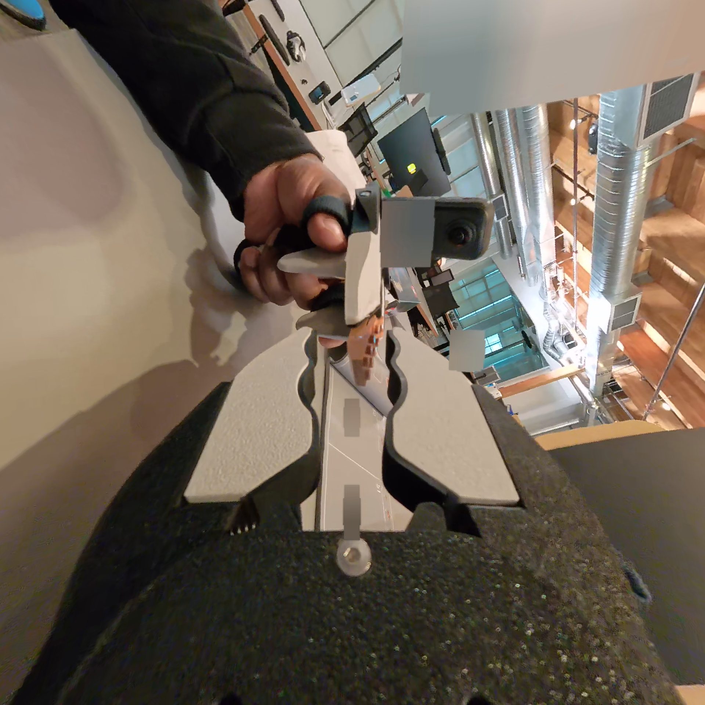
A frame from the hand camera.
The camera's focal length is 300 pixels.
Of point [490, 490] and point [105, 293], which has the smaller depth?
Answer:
point [490, 490]
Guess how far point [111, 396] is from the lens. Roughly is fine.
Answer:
roughly 5 in
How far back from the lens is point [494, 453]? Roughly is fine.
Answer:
roughly 3 in
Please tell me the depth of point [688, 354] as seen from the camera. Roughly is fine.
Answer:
roughly 140 in
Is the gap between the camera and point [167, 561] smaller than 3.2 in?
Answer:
yes
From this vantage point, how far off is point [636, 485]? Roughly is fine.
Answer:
roughly 18 in
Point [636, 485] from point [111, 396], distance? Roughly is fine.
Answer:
roughly 27 in
